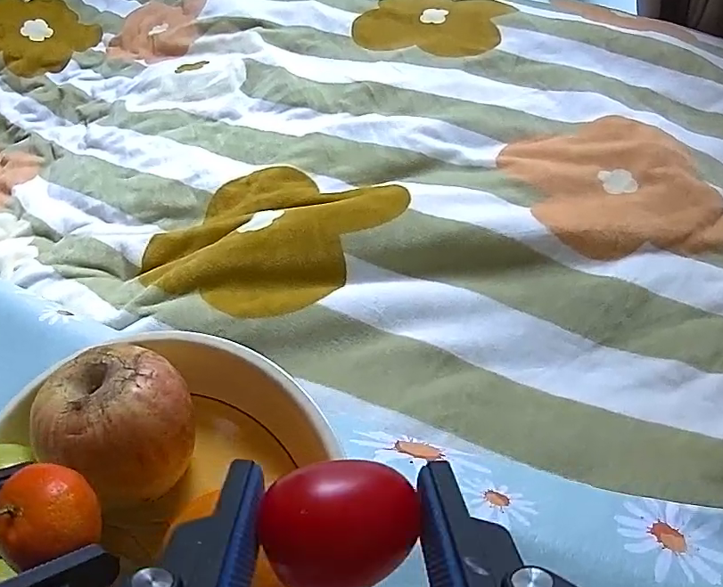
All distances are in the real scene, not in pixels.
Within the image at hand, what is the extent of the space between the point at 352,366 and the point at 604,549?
11.97 inches

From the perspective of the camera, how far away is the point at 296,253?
1.791ft

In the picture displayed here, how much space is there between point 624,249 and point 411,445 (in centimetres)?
37.5

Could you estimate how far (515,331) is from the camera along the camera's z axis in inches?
19.04

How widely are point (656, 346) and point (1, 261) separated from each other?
2.605ft

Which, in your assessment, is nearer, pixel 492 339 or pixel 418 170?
pixel 492 339

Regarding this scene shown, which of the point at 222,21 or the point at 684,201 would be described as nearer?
the point at 684,201

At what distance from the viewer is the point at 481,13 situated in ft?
2.774

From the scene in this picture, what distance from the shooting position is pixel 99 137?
0.810 metres

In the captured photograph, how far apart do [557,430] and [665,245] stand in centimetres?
25.0

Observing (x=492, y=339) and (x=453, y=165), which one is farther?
(x=453, y=165)

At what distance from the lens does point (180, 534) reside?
0.288ft

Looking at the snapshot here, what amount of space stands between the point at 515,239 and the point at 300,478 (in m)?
0.457

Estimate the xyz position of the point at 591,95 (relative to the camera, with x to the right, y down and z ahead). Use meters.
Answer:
(0.328, -0.287, 0.698)

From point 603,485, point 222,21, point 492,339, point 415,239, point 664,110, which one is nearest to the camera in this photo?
point 603,485

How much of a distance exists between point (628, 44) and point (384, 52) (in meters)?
0.412

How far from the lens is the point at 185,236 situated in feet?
2.033

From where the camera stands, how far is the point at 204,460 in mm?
234

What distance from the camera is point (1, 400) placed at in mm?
277

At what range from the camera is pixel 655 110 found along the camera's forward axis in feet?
2.205

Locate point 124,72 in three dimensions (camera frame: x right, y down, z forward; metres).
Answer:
(-0.456, -0.444, 0.942)

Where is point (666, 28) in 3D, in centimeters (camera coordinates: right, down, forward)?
(58.0, -51.6, 83.7)

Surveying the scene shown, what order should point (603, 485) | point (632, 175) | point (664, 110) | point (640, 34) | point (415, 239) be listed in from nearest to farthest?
point (603, 485) → point (415, 239) → point (632, 175) → point (664, 110) → point (640, 34)
